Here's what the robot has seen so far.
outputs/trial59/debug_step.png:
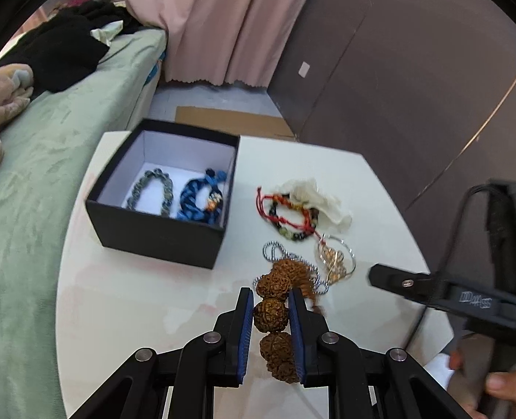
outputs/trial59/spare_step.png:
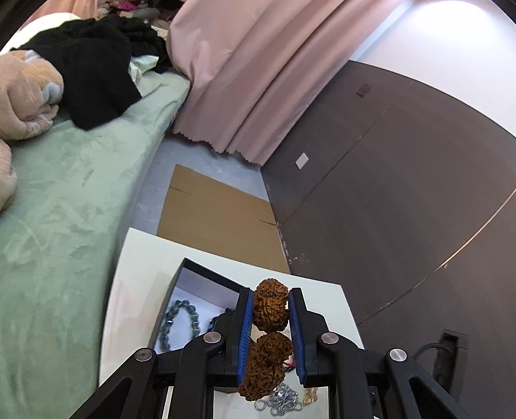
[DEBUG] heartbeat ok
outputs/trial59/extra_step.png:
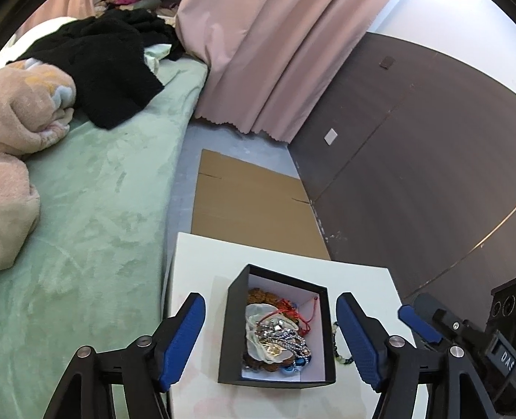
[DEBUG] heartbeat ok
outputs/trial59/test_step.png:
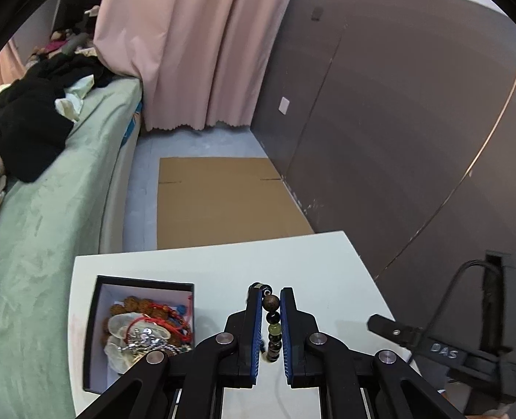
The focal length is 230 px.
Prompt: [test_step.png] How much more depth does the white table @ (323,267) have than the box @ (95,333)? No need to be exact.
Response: 7 inches

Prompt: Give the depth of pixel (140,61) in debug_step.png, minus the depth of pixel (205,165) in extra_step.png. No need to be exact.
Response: -26 inches

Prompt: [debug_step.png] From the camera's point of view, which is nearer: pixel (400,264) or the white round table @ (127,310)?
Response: the white round table @ (127,310)

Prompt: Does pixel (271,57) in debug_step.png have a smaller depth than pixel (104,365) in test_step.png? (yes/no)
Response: no

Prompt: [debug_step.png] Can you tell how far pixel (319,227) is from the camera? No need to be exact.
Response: 10 inches

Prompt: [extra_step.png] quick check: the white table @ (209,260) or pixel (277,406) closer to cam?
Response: pixel (277,406)

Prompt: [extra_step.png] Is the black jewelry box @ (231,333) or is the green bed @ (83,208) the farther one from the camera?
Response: the green bed

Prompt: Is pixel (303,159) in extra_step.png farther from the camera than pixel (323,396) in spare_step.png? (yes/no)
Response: yes

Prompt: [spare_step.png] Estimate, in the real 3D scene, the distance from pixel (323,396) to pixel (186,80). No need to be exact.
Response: 54 inches

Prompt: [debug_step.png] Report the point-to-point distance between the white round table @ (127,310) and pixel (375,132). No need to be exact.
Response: 35 inches

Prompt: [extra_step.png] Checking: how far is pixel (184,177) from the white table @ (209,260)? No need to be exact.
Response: 33 inches

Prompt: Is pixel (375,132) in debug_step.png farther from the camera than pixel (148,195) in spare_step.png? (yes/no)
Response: no

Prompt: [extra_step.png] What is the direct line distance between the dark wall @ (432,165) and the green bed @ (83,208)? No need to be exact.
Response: 40 inches

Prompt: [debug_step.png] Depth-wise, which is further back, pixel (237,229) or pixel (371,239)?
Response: pixel (371,239)

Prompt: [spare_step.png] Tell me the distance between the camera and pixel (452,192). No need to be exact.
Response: 22 inches

